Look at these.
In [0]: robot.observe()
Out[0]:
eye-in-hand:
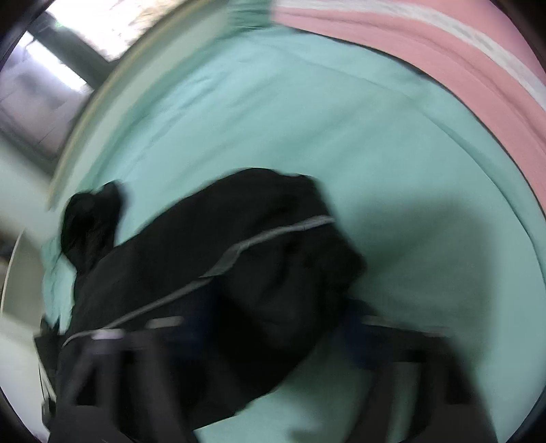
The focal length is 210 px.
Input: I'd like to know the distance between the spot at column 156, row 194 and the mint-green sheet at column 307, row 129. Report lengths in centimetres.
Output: approx 22.0 centimetres
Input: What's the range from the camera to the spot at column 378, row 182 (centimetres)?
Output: Estimated at 11.5 centimetres.
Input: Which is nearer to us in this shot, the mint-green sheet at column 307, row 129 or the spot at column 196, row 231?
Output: Pretty sure it's the spot at column 196, row 231.
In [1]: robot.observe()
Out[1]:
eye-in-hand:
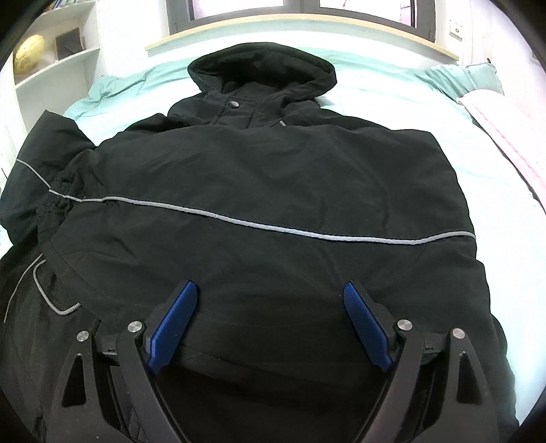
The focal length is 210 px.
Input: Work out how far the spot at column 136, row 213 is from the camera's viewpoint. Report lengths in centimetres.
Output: Maybe 14.2 centimetres.
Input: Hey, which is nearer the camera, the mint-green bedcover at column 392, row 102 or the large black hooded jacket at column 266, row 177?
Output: The large black hooded jacket, I think.
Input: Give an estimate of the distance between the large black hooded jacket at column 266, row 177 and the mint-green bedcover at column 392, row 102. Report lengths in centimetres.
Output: Just about 39.2 centimetres.
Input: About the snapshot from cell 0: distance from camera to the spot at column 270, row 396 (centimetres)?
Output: It's about 10.1 centimetres away.
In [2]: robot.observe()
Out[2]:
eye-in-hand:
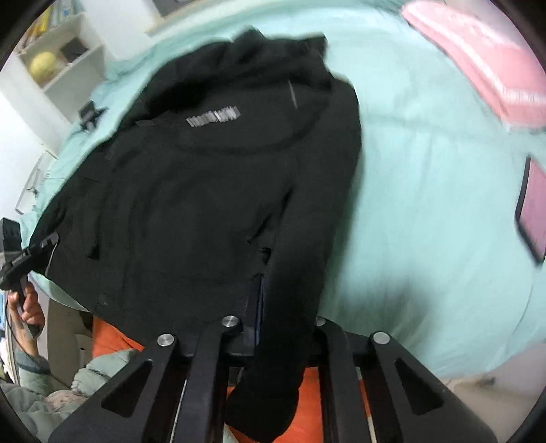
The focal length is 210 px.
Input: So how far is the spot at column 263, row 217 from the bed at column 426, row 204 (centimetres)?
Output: I'd say 13.3 centimetres.
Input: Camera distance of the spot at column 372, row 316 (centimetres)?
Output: Roughly 12.2 centimetres.
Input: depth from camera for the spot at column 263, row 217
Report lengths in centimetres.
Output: The camera is 16.3 centimetres from the spot at column 263, row 217.
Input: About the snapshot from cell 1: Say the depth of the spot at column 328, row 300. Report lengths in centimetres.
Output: About 10.8 centimetres.
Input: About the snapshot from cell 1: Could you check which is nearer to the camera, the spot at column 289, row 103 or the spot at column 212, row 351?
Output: The spot at column 212, row 351 is closer.
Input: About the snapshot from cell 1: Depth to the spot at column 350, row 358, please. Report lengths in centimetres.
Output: 8.7 centimetres from the camera.
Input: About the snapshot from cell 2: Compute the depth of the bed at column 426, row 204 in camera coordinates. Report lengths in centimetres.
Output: 13.5 centimetres, roughly.
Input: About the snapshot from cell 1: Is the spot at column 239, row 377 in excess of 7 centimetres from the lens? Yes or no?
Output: yes
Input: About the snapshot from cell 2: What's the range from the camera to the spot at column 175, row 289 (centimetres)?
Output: Depth: 15.2 centimetres.
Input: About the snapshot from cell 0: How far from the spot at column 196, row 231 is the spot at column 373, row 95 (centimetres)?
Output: Estimated: 17.2 centimetres.
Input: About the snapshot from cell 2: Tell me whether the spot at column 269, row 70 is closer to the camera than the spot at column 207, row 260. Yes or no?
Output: no
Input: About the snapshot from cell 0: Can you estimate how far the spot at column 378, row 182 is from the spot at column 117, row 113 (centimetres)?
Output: They're about 84.2 centimetres apart.
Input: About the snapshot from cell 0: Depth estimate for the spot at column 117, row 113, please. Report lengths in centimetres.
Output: The spot at column 117, row 113 sits about 52.5 centimetres away.
